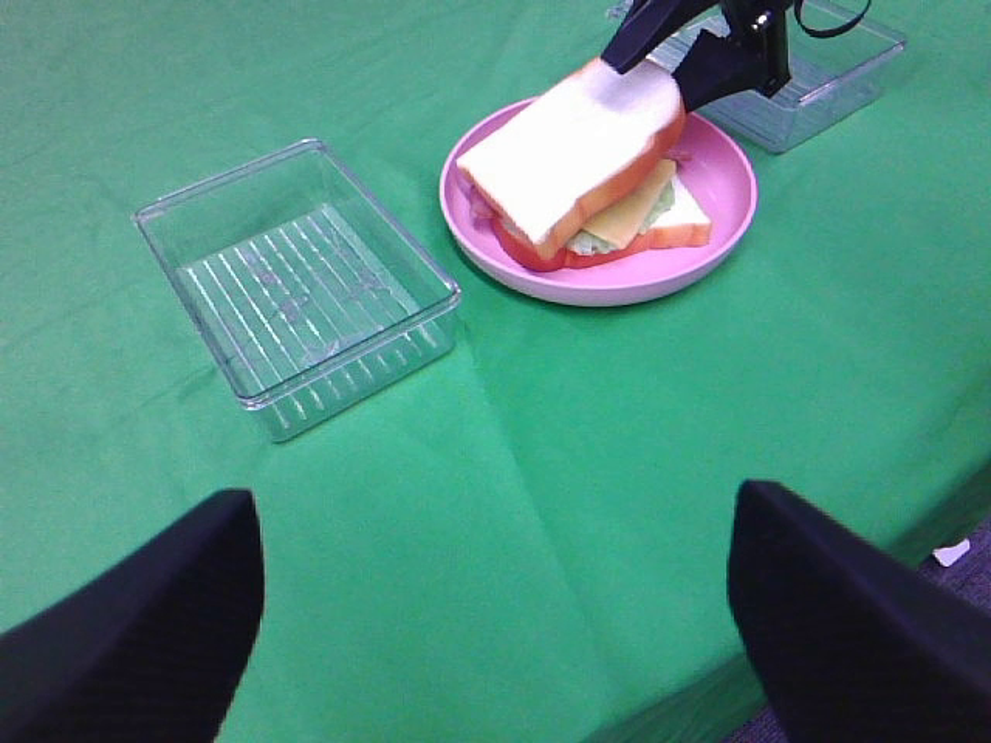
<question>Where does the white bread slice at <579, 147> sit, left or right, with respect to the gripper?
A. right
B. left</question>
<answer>A. right</answer>
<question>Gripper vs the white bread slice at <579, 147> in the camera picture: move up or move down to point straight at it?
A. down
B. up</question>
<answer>B. up</answer>
